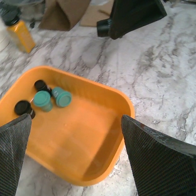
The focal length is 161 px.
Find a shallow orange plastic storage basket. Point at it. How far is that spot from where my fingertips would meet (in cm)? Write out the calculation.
Where the fingertips would meet: pixel (70, 117), depth ≈ 15.0 cm
Shallow orange plastic storage basket: pixel (110, 94), depth ≈ 28.6 cm
Forward = object depth - fingertip depth = 28.6 - 15.0 = 13.6 cm
Right of the fingertips ≈ 6.5 cm
Down from the fingertips ≈ -2.6 cm
Total distance = sqrt(forward^2 + right^2 + down^2) = sqrt(13.6^2 + 6.5^2 + (-2.6)^2) = 15.3 cm
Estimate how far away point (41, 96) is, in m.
0.328
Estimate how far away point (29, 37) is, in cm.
45.4
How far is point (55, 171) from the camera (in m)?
0.225
